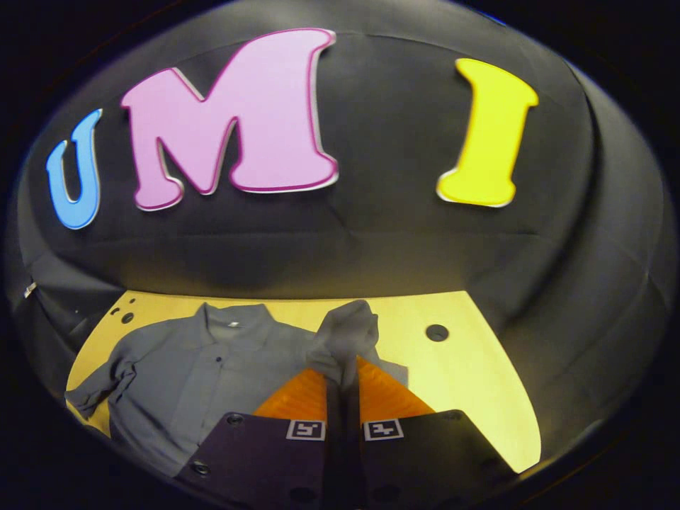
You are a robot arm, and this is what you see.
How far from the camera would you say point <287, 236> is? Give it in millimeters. Approximately 385 mm.
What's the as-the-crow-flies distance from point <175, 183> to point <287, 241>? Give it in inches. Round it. Roughly 9 in.
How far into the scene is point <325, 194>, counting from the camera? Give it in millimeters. Depth: 328 mm.
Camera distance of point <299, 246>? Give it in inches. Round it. I'd estimate 16 in.
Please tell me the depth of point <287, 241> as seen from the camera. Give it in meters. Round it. Estimated at 0.39 m.
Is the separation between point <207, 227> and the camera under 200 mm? nope
